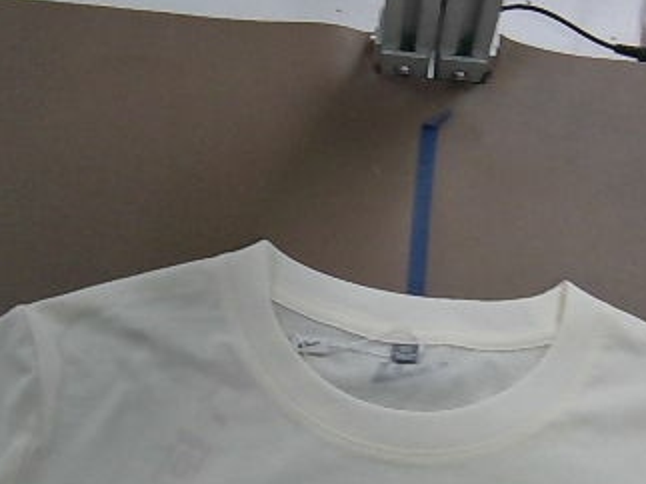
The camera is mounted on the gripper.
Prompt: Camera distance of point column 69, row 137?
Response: 53.7cm

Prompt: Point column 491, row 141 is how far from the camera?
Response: 53.3cm

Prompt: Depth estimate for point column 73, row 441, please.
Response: 46.8cm

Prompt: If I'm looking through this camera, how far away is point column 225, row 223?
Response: 51.5cm

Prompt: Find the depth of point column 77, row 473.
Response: 46.2cm

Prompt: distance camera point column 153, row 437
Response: 46.9cm

